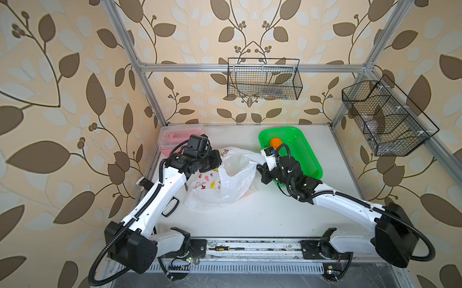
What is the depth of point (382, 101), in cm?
80.8
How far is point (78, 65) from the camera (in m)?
0.61
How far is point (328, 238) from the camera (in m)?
0.65
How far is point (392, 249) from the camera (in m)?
0.41
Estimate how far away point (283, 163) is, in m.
0.62
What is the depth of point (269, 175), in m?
0.71
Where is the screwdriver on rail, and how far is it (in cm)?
(219, 248), 74.5 cm
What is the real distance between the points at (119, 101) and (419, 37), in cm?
128.8
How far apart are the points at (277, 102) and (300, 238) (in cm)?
76.9
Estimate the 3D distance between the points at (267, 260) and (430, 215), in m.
0.62
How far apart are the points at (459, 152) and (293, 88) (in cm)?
64.8
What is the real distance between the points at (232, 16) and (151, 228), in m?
0.86
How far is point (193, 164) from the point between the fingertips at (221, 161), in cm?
25.0
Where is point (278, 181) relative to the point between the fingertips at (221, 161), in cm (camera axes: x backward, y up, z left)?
10.6, -6.5, -22.6
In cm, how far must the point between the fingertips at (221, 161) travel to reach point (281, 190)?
28.0
